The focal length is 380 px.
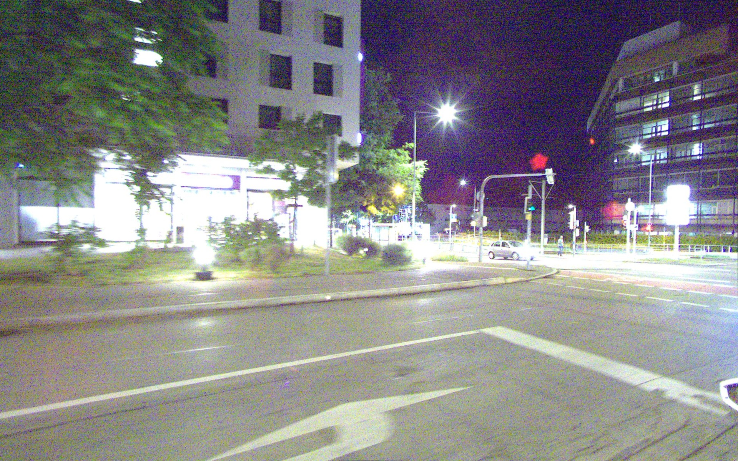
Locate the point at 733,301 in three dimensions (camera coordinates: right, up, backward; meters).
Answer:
(8.18, -1.49, -8.54)

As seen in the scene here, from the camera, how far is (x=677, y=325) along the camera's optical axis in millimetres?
6239

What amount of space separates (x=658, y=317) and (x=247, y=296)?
299 inches

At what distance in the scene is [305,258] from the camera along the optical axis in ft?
46.4

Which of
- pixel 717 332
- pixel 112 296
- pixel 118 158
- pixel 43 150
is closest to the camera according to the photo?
pixel 717 332

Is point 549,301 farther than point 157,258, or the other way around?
point 157,258

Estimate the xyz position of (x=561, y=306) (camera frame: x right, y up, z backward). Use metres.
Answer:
(3.77, -1.41, -7.54)

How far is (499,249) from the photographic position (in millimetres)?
28478

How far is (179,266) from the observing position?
1082cm

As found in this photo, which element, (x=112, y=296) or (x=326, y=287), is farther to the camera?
(x=326, y=287)

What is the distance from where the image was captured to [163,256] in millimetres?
13176

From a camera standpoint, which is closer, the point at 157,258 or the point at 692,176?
the point at 157,258

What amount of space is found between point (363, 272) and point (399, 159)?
21766mm

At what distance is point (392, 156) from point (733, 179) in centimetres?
4531

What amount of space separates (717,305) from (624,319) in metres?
3.31

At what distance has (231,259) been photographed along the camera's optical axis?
12.8m

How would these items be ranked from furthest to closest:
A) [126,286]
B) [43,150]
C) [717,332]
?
[43,150], [126,286], [717,332]

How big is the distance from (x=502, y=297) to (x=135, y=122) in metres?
8.25

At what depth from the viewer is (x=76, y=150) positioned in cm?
866

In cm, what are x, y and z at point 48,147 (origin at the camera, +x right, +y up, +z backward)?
(-780, 200, -912)

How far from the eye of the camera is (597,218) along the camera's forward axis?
67628 millimetres

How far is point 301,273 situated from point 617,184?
63677 millimetres

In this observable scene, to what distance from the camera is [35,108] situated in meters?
9.14
